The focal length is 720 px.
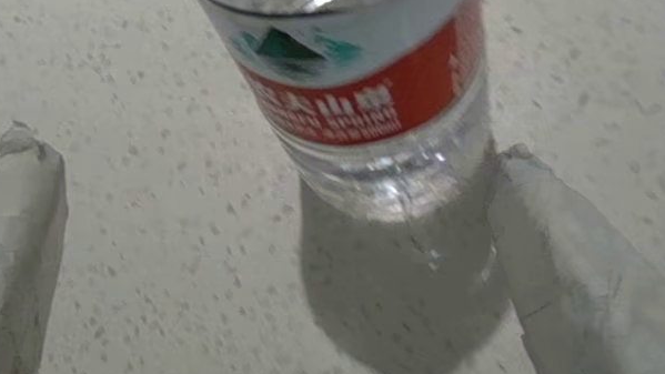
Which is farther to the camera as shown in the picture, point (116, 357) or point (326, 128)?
point (116, 357)

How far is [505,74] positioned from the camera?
0.25m

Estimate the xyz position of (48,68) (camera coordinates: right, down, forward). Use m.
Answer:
(-0.122, -0.051, 0.296)

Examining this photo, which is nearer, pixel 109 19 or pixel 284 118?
pixel 284 118

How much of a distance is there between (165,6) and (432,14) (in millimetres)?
175

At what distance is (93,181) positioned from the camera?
268mm

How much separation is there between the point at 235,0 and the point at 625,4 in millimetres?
156

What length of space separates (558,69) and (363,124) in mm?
99

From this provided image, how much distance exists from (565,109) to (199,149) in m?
0.12

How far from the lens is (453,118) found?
0.611ft

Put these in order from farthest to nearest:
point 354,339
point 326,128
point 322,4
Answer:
1. point 354,339
2. point 326,128
3. point 322,4

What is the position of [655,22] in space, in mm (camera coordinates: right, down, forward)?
(99, -51, 242)

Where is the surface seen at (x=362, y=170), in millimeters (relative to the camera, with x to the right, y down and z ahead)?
(8, -4, 198)

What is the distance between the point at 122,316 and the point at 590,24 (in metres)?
0.18

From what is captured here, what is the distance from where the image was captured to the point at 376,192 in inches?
8.37

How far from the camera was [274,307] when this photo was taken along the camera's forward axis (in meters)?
0.23

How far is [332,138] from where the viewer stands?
0.18m

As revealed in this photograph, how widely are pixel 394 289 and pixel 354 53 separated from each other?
10.1cm

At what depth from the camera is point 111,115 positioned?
0.915 feet

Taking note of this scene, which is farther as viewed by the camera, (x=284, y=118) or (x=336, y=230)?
(x=336, y=230)

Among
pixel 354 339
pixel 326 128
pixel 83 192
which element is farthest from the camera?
pixel 83 192

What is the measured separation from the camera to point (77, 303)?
9.84 inches

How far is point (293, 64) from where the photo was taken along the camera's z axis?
15.1cm
